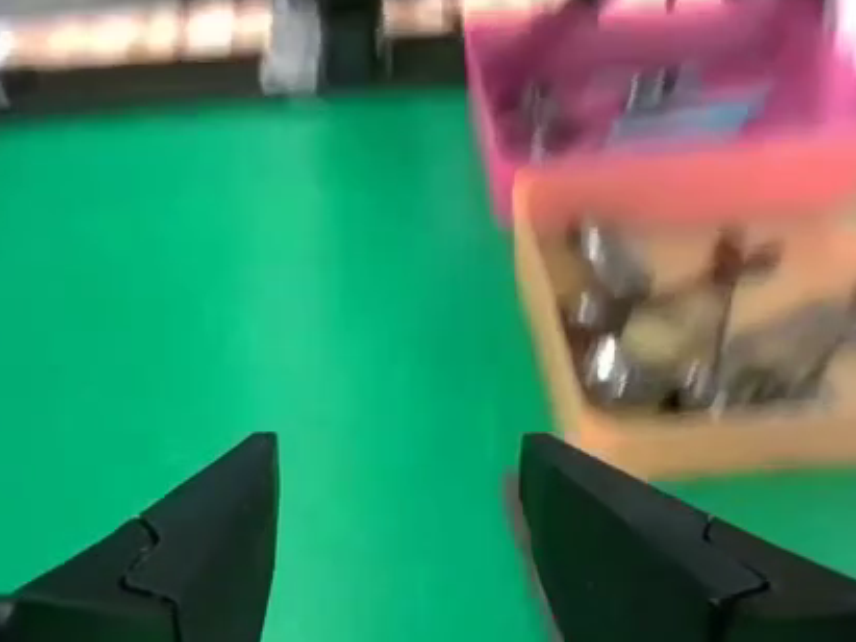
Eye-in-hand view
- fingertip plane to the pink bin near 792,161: 12.8 in
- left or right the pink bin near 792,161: right
